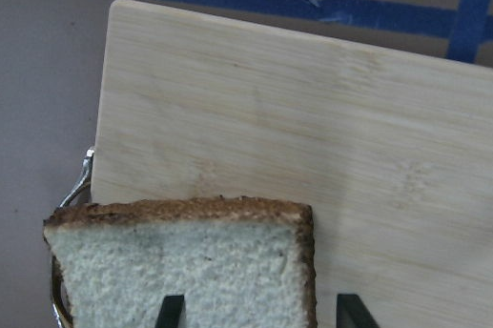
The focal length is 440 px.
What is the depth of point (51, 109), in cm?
20.0
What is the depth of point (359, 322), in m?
0.132
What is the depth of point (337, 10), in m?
0.163
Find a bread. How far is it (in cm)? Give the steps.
Position in the image: (238, 254)
Opposite edges: (68, 292), (314, 292)
Size in pixels = 314 - 68 = 246 px
Real size ≈ 10.1 cm
Depth = focal length · real size / size in pixels = 440 · 10.1 / 246 = 18.1 cm
